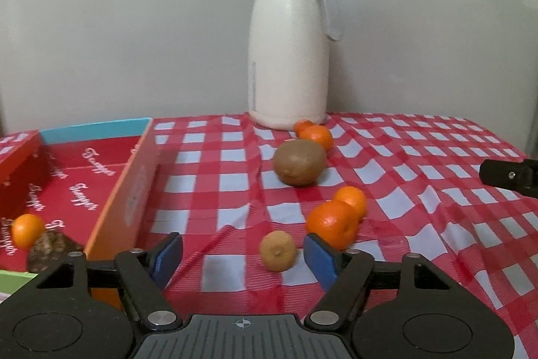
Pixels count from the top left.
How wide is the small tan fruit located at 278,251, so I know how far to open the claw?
Around 2.6 centimeters
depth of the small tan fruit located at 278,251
Around 17.7 centimeters
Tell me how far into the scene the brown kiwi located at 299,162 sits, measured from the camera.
Around 26.5 centimeters
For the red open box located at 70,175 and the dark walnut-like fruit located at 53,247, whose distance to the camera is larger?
The red open box
